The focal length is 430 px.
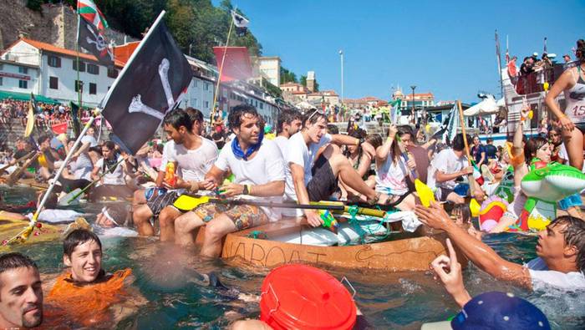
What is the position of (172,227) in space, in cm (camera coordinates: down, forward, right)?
(84, 575, -162)

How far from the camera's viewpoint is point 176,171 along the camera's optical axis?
20.6 feet

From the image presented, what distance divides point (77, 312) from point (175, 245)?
2.09 m

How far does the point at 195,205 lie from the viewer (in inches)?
221

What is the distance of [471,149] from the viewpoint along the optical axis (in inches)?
685

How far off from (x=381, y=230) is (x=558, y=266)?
249 cm

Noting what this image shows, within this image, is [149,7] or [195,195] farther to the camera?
[149,7]

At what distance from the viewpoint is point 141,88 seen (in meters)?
5.23

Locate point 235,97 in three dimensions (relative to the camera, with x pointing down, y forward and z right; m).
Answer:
(-10.30, 64.94, -8.71)

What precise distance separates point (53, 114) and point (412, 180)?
31825mm

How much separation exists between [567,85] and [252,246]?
14.0 feet

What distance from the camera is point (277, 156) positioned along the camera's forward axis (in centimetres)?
518

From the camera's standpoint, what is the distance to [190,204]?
5.69m

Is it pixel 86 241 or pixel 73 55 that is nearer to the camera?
pixel 86 241

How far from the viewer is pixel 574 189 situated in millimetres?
4895

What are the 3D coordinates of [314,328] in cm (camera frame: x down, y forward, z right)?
(88, 229, 12)

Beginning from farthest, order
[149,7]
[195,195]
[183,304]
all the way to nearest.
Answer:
1. [149,7]
2. [195,195]
3. [183,304]

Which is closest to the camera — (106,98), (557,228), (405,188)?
(557,228)

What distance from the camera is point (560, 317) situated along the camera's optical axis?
326 cm

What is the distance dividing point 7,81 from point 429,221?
162 feet

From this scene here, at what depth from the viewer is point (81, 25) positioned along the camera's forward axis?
32.9 feet

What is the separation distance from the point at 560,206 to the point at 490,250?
3064 mm

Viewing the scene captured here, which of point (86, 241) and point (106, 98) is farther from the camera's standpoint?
point (106, 98)
